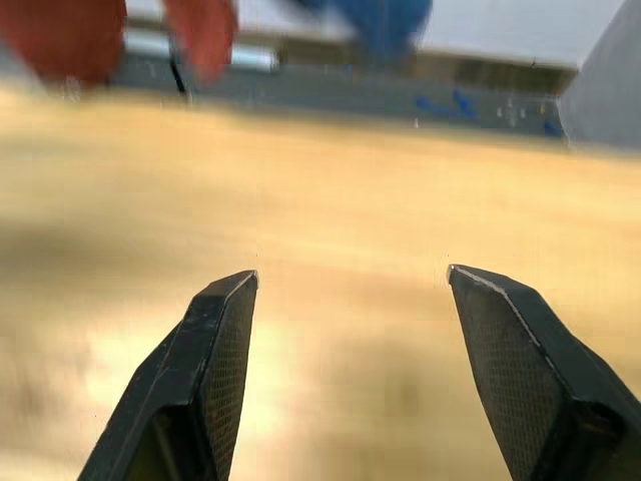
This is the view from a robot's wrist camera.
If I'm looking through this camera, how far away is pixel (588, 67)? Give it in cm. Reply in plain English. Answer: The camera sees pixel (588, 67) at a depth of 94.8 centimeters.
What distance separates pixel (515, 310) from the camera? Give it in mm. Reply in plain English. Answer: Seen from the camera, pixel (515, 310) lies at a depth of 71 millimeters.
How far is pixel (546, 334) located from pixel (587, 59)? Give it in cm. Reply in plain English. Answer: The distance of pixel (546, 334) from pixel (587, 59) is about 117.3 centimeters.
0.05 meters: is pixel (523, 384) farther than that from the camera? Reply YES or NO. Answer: YES.
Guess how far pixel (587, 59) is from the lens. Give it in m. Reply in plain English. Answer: Pixel (587, 59) has a depth from the camera of 0.952 meters.
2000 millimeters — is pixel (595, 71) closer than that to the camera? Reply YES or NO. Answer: YES.
